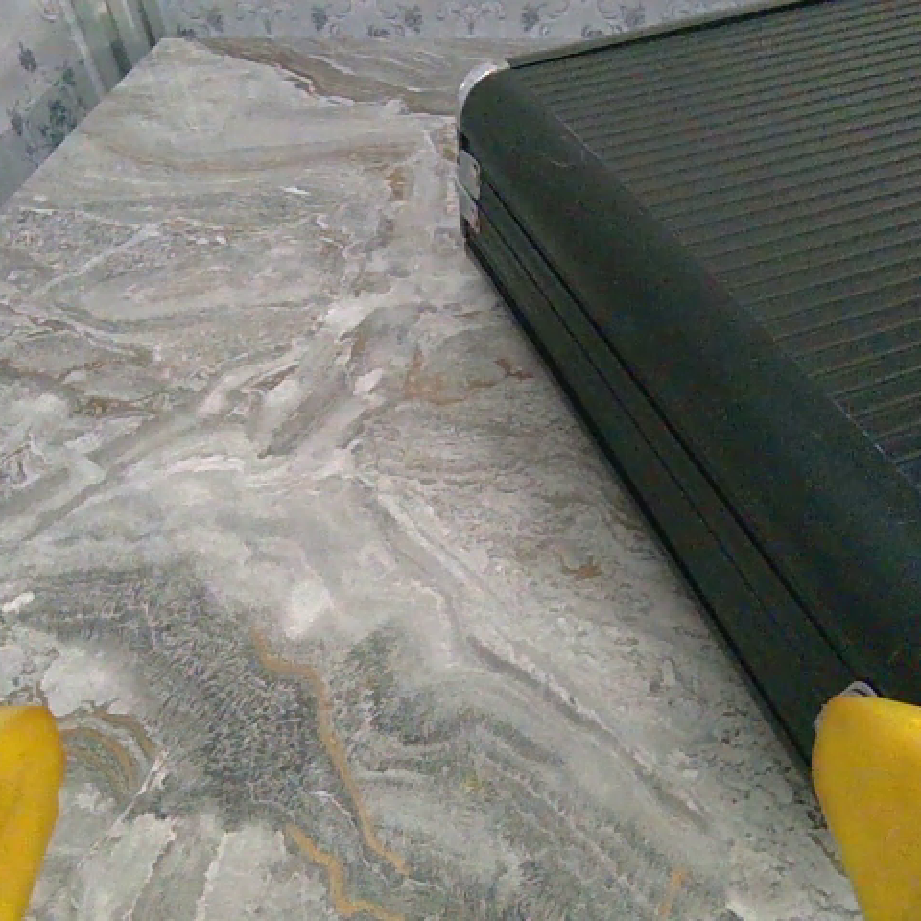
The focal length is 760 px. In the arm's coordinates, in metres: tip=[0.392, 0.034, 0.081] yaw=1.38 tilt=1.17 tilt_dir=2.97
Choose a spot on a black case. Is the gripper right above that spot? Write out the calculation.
Black case: pixel (747, 221)
Spot straight below the gripper: (451, 874)
Error right in the image ≈ 0.064 m
Error up in the image ≈ 0.101 m
Image right, in the arm's axes = (cos(yaw), sin(yaw)) = (cos(1.38), sin(1.38)) = (0.190, 0.982)
Image up, in the arm's axes = (-sin(yaw), cos(yaw)) = (-0.982, 0.190)
Move = error right × image right + error up × image up = 0.064 × (0.190, 0.982) + 0.101 × (-0.982, 0.190) = (-0.087, 0.082) m
Target = tip + move = (0.392, 0.034) + (-0.087, 0.082) = (0.305, 0.116) m
Length of the move = √((-0.087)² + 0.082²) = 0.120 m
Lined up (within 0.02 m)? 0.120 ≥ 0.02, so no
